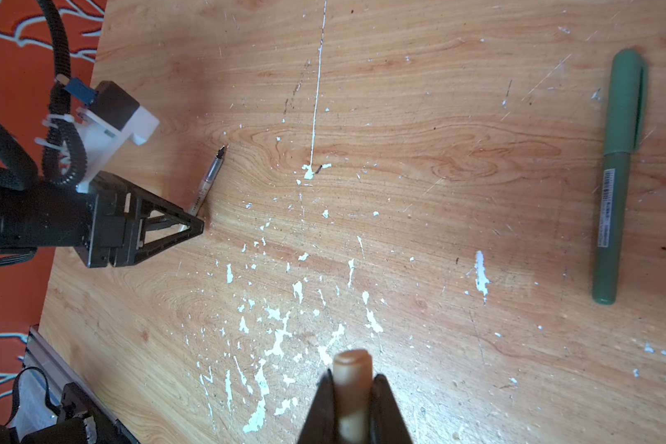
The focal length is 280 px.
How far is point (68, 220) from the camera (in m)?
0.240
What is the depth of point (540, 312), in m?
0.179
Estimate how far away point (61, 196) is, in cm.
23.9
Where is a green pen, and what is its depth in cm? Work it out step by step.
Position in the image: (628, 70)
Edges: (606, 304), (631, 49)
Size in the image = √((631 − 606)² + (304 − 49)²) = 256 px
Actual size ≈ 13.9 cm
Depth = focal length × actual size ÷ size in the image = 280 × 13.9 ÷ 256 = 15.2 cm
